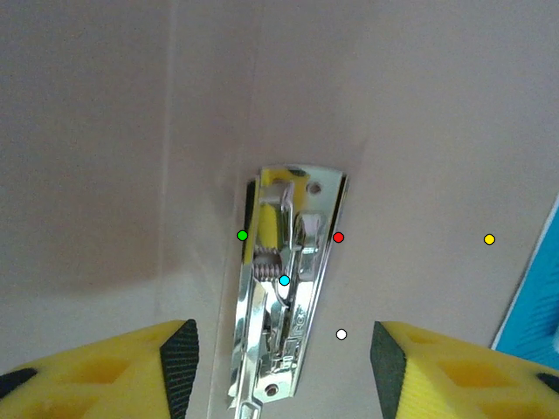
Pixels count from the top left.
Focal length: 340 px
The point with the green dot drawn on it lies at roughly 110 millimetres from the camera.
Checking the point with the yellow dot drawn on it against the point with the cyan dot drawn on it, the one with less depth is the point with the cyan dot drawn on it.
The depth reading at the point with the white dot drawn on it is 151 millimetres.
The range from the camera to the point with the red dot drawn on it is 127 millimetres.
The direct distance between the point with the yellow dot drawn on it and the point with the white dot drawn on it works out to 86 millimetres.
